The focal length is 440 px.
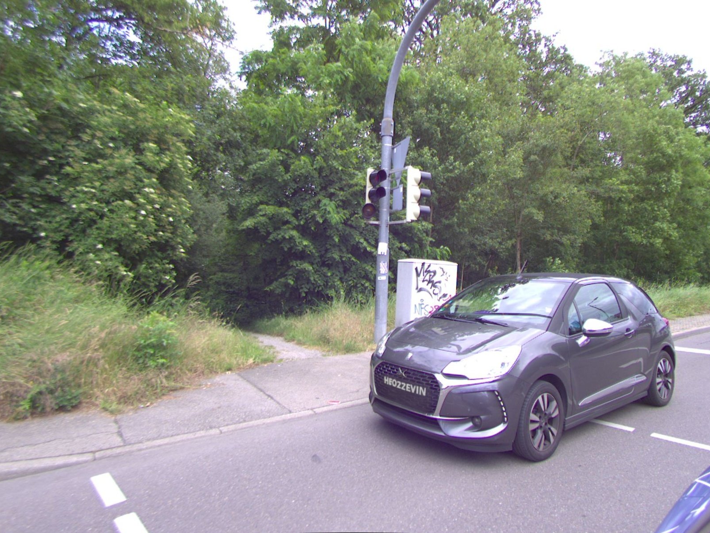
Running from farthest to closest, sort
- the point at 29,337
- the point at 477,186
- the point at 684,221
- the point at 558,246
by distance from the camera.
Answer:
the point at 684,221
the point at 558,246
the point at 477,186
the point at 29,337

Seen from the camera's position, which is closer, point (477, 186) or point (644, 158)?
point (477, 186)

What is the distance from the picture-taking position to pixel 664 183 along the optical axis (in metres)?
22.5

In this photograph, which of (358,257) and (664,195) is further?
(664,195)

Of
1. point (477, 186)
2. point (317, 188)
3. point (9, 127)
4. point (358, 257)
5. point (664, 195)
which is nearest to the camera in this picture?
point (9, 127)

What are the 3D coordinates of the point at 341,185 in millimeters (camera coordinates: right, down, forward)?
(-394, -2161, 12262)

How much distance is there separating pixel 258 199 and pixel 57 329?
22.2 feet

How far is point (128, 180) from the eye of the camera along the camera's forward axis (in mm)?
7354

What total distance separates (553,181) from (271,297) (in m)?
12.3

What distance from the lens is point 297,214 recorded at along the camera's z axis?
489 inches

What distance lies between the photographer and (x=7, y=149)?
7.72 metres

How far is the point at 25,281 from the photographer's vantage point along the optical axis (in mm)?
5415

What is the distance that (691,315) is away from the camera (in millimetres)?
13194

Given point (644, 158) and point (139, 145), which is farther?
point (644, 158)

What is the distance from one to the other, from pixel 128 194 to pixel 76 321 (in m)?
3.37

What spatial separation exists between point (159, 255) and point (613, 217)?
83.8ft

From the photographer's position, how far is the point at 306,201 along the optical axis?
11.4 meters

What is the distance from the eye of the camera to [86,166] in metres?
7.31

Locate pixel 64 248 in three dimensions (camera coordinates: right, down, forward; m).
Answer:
(-5.25, -0.31, 7.95)

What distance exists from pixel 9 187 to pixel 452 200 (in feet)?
40.2

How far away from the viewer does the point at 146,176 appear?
25.5ft

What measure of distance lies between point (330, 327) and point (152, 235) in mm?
3479

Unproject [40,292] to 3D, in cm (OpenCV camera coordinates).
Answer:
(-399, 32, 561)
